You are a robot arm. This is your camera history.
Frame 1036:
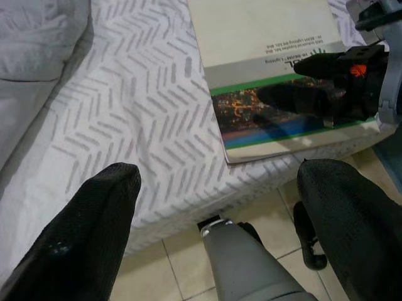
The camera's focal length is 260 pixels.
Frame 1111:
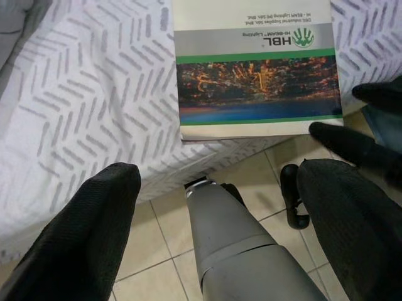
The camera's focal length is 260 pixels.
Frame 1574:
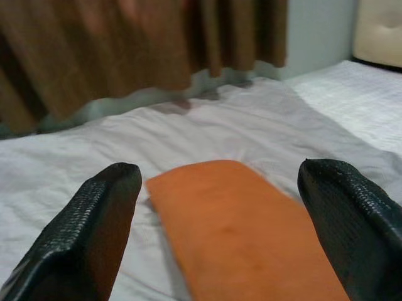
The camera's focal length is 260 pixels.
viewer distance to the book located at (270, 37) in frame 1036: 34 cm
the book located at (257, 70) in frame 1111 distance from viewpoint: 30 cm
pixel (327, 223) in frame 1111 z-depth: 8 cm
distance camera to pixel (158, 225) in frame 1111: 74 cm
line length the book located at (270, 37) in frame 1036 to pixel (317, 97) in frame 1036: 15 cm
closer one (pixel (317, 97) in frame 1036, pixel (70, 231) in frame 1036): pixel (70, 231) in frame 1036
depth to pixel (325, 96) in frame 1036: 23 cm
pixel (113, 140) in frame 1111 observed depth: 29 cm
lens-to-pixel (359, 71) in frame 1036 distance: 21 cm
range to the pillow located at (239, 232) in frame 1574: 31 cm
